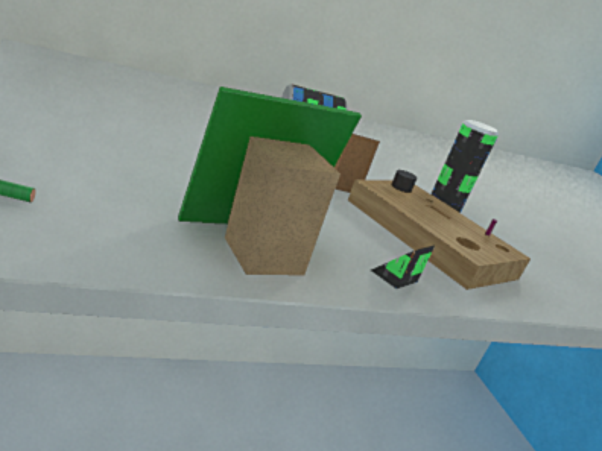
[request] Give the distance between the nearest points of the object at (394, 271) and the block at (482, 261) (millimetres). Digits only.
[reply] 58
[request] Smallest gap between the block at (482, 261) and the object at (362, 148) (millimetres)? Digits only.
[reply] 14
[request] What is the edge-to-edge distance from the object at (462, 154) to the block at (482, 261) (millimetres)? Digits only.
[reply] 40
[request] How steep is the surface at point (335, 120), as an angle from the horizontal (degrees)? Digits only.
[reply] 76
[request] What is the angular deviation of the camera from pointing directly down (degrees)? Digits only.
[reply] 66
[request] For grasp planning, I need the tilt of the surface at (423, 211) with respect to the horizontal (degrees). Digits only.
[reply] 1
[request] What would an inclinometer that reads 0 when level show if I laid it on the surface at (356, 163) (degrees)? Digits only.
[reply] 90
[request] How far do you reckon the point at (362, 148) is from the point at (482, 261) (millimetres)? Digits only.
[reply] 238
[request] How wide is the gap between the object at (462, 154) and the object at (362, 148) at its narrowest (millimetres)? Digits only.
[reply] 118
